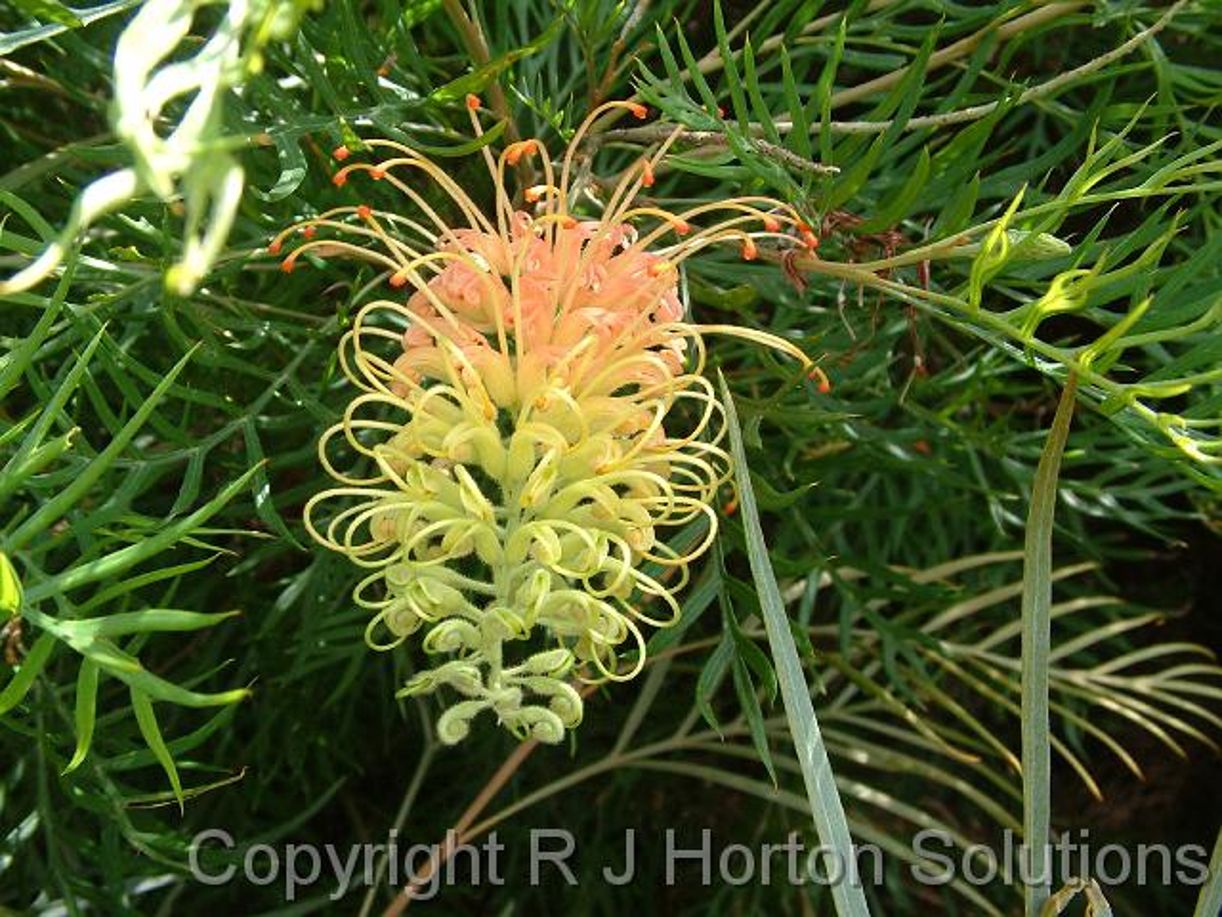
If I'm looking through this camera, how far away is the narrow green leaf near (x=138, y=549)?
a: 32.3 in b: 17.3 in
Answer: b
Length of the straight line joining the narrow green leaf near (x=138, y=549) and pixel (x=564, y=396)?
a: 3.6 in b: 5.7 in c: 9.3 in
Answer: a
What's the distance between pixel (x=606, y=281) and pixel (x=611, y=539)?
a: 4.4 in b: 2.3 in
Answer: b
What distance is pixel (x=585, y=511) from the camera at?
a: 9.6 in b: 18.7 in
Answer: b
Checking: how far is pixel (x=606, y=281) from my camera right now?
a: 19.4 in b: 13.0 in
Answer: a
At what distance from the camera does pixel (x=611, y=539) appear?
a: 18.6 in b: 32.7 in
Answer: a
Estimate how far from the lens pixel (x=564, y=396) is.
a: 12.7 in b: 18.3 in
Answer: b
